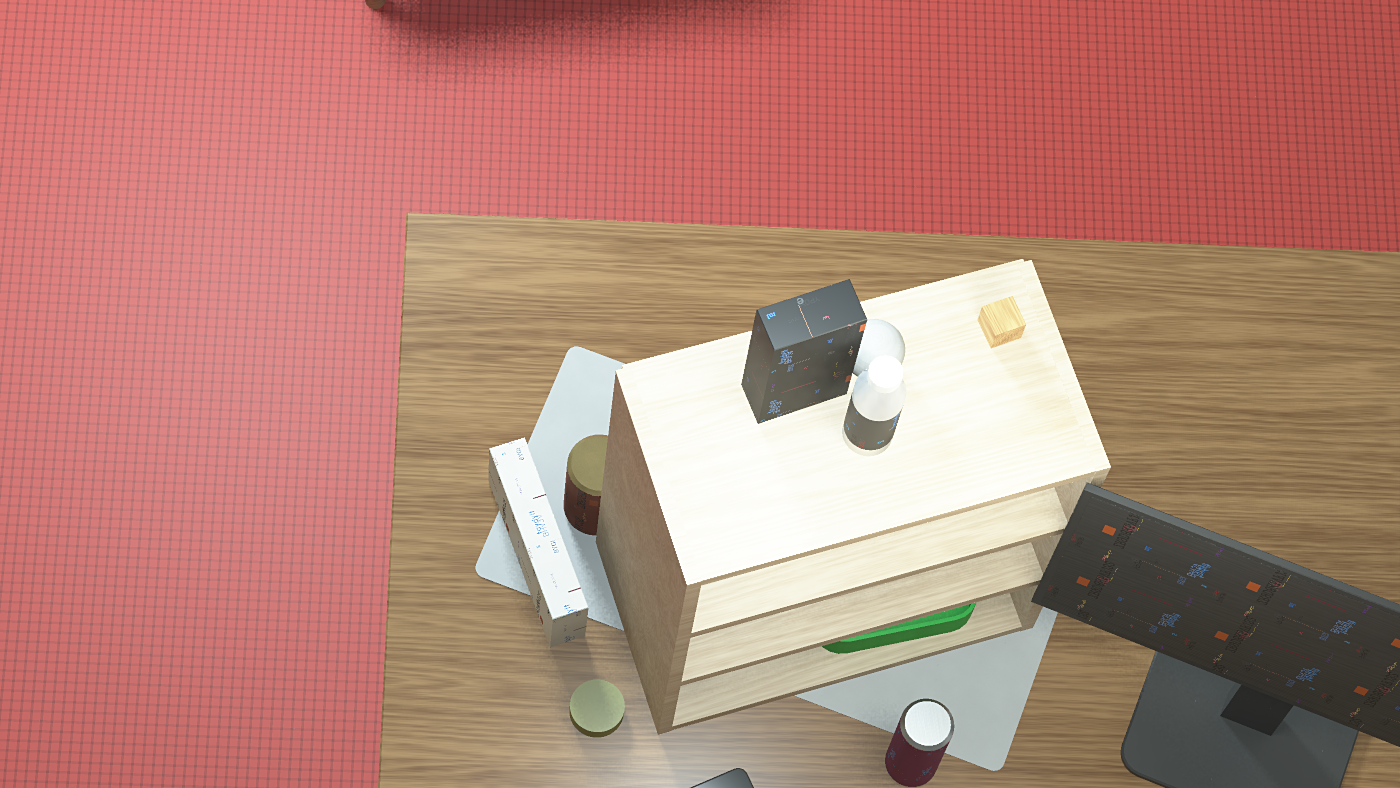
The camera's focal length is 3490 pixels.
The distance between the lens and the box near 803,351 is 3.02m.
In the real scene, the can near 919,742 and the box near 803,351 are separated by 0.53m, point to point.
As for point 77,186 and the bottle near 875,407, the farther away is point 77,186.
